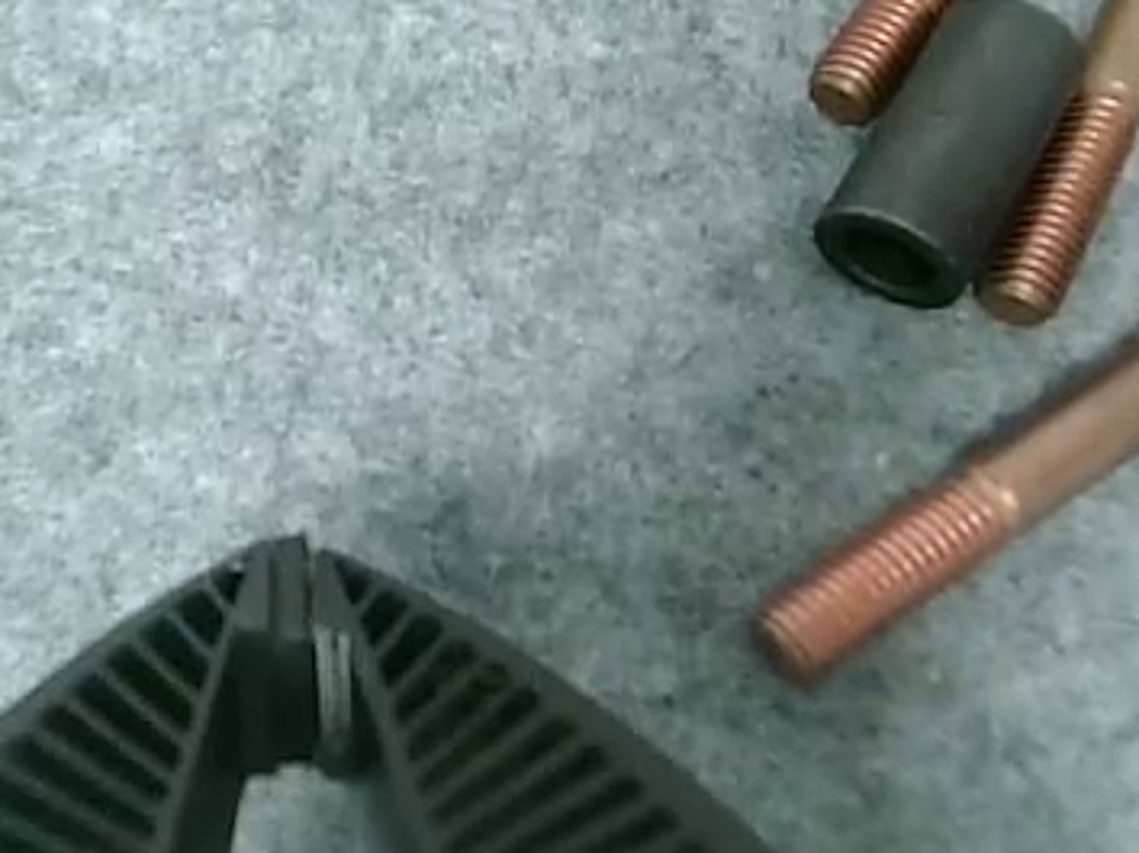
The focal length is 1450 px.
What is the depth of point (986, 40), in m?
0.166
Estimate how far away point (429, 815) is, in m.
0.094
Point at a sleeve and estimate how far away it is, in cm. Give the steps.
Pixel: (950, 149)
Edges: (874, 291), (1038, 7)
Span in pixels = √((1038 − 874)² + (291 − 7)²) = 328 px
Actual span ≈ 3.7 cm
Depth = focal length × actual span / span in pixels = 1450 × 3.7 / 328 = 16.4 cm
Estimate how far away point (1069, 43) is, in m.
0.167
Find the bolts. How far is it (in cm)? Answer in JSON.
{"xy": [1047, 468], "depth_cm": 15.4}
